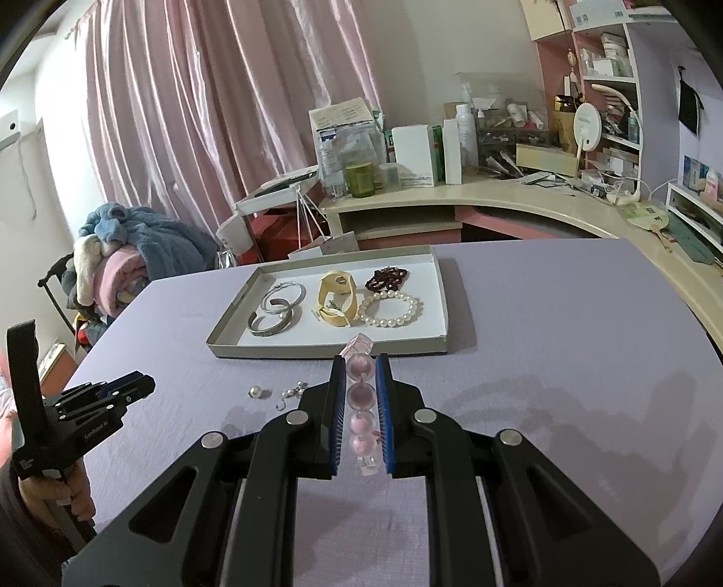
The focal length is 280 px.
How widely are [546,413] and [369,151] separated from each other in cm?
77.3

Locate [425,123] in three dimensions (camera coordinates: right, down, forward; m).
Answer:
(0.253, -0.663, 0.923)

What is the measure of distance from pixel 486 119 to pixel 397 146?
1.227 feet

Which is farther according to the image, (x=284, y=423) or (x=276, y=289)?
(x=276, y=289)

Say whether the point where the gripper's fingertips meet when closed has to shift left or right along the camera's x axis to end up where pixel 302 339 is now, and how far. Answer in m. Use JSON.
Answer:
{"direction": "left", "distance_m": 0.072}

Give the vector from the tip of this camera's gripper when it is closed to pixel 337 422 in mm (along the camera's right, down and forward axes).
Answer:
(-9, 6, -45)

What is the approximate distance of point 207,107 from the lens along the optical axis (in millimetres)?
794

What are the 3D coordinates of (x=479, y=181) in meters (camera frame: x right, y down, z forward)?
(0.364, -0.345, 0.755)

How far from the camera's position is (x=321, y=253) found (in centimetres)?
73.0

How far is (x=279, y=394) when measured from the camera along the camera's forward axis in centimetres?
27.0

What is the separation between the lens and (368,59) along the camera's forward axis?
28.40 inches

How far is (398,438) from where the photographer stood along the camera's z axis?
0.073 metres

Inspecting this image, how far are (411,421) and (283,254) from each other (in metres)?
0.808

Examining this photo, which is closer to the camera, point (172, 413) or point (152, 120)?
point (172, 413)

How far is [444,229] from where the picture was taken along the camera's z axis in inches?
29.98

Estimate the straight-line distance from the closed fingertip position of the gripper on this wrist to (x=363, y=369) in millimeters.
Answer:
0

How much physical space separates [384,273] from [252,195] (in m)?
0.656

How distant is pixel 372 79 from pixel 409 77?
16.0cm

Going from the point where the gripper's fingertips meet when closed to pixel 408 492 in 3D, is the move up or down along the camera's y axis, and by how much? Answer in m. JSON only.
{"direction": "down", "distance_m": 0.113}

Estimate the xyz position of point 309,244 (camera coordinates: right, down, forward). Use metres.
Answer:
(-0.146, -0.138, 0.781)

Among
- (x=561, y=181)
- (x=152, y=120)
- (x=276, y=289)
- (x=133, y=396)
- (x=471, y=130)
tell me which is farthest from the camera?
(x=152, y=120)

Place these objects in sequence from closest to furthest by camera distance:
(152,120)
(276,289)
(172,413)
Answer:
(172,413)
(276,289)
(152,120)

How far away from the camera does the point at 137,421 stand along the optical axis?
0.834 feet

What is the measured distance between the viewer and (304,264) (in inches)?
17.60

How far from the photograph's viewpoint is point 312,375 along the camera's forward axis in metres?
0.284

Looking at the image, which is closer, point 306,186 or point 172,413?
point 172,413

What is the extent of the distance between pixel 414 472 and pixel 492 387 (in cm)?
19.4
